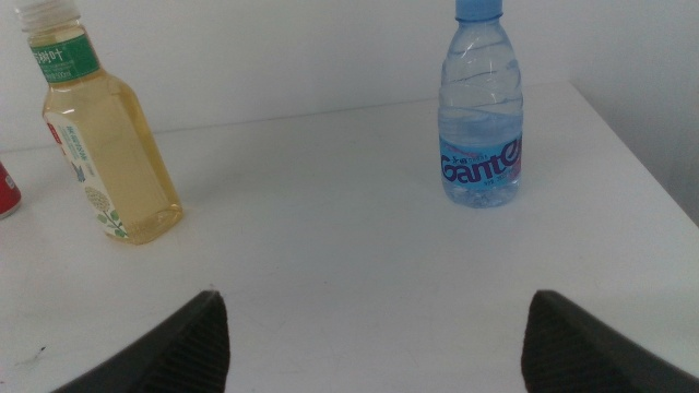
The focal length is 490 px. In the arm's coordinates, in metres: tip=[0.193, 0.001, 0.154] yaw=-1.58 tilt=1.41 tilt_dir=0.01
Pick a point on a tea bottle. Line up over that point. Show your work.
Tea bottle: pixel (104, 142)
Where the gripper would land: below the picture
Offset right in the picture ≈ -0.203 m
Offset up in the picture ≈ 0.266 m
Picture right, in the arm's axes = (cos(yaw), sin(yaw)) = (cos(-1.58), sin(-1.58)) = (-0.009, -1.000)
Picture up, in the arm's axes = (-sin(yaw), cos(yaw)) = (1.000, -0.009)
Move = offset right × picture right + offset up × picture up = -0.203 × (-0.009, -1.000) + 0.266 × (1.000, -0.009) = (0.268, 0.201) m
Target = tip + move = (0.193, 0.001) + (0.268, 0.201) = (0.461, 0.202) m
Length of the move = √(0.268² + 0.201²) = 0.335 m
Already lined up (within 0.02 m)? 0.335 ≥ 0.02, so no
